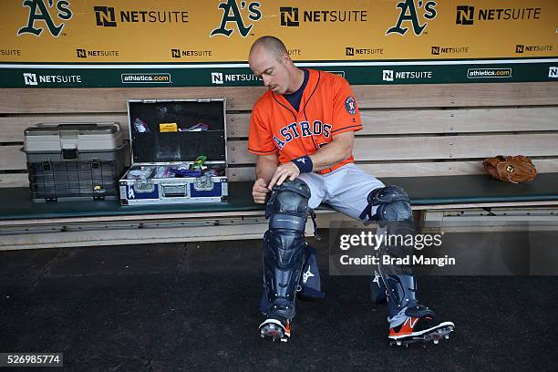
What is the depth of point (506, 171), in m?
3.174
